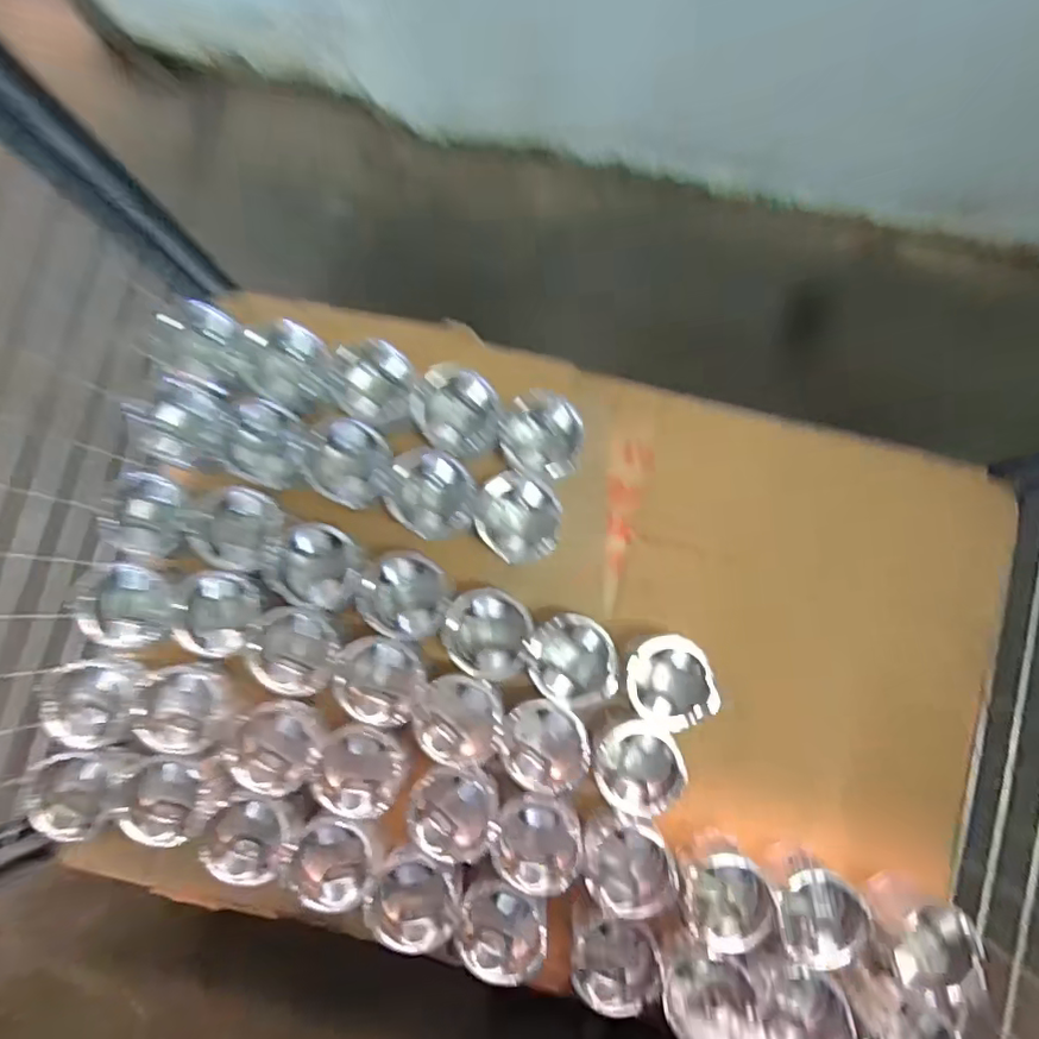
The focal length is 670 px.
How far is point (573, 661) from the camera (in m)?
0.70
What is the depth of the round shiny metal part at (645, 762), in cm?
71.6
